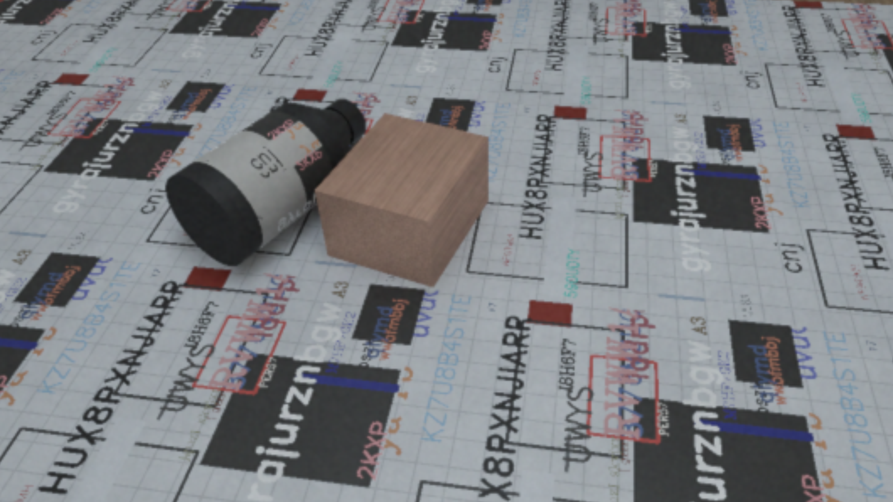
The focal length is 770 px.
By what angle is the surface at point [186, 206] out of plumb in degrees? 0 degrees
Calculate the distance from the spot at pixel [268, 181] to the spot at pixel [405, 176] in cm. 7.9 cm
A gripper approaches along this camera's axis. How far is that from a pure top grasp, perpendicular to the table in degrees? 47 degrees
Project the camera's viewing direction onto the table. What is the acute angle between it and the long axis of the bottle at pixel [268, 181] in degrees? 38 degrees
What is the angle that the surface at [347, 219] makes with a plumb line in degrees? 0 degrees
